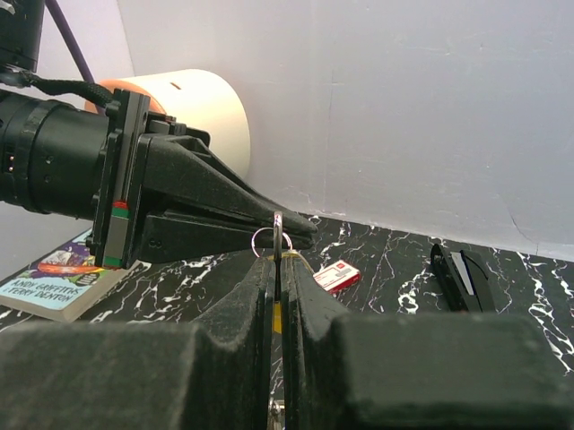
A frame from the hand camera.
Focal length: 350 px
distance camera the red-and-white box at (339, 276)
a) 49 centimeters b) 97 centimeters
a) 49 centimeters

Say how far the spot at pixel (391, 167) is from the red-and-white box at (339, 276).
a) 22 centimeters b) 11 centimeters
a) 22 centimeters

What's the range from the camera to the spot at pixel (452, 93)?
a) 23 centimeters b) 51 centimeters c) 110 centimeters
b) 51 centimeters

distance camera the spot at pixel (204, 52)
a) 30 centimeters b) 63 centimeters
b) 63 centimeters

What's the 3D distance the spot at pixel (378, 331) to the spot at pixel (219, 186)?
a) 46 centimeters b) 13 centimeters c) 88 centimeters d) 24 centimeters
b) 13 centimeters

